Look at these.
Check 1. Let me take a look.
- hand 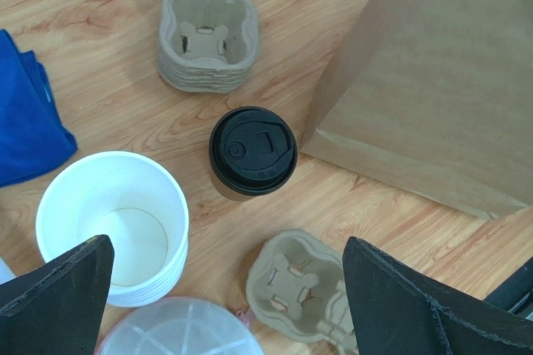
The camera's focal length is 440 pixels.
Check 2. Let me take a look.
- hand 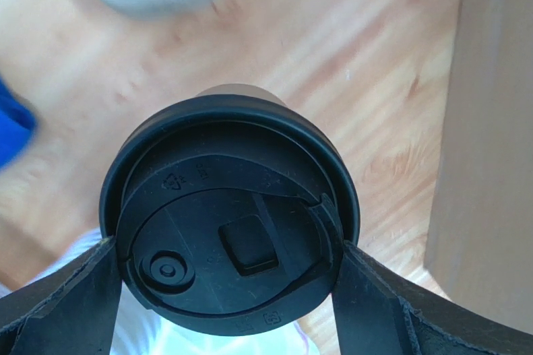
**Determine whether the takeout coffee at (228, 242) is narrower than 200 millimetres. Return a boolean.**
true

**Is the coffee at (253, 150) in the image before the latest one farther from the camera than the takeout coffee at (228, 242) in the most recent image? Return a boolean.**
true

